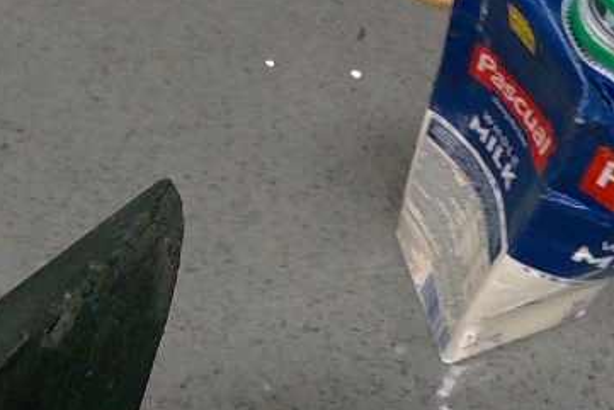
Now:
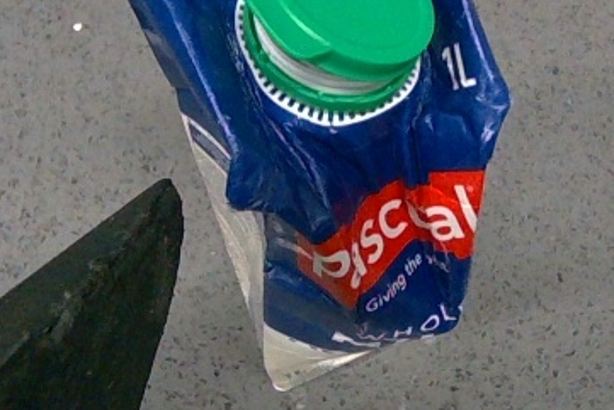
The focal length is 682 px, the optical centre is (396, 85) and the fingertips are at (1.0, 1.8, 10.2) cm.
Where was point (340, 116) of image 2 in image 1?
out of view
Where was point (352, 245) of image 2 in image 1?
out of view
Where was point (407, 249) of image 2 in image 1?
out of view
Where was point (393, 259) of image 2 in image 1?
out of view
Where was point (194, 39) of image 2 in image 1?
[556, 21]
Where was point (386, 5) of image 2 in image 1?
out of view
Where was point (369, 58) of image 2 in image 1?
out of view
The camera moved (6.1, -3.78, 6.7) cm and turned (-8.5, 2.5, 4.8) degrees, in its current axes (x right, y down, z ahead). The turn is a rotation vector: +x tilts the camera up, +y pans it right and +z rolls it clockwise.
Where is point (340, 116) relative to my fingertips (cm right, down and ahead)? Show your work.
Match in image 1: out of view, so can't triangulate
Depth ≈ 11.1 cm
Right of the camera = (x − centre x) × depth ÷ focal length = (340 − 396) × 11.1 ÷ 682 = -0.9 cm
Down from the camera = (y − centre y) × depth ÷ focal length = (116 − 85) × 11.1 ÷ 682 = 0.5 cm
Offset = (right, down, depth) − fingertips = (-0.9, 0.5, 11.1) − (1.0, 1.8, 10.2) = (-1.9, -1.3, 0.9) cm
Would closing now pinch that exact spot? maybe
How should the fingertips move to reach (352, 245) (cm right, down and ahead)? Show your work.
Match in image 1: out of view, so can't triangulate
Depth ≈ 11.7 cm
Right of the camera = (x − centre x) × depth ÷ focal length = (352 − 396) × 11.7 ÷ 682 = -0.8 cm
Down from the camera = (y − centre y) × depth ÷ focal length = (245 − 85) × 11.7 ÷ 682 = 2.7 cm
Offset = (right, down, depth) − fingertips = (-0.8, 2.7, 11.7) − (1.0, 1.8, 10.2) = (-1.8, 0.9, 1.5) cm
Would closing now pinch that exact spot? maybe
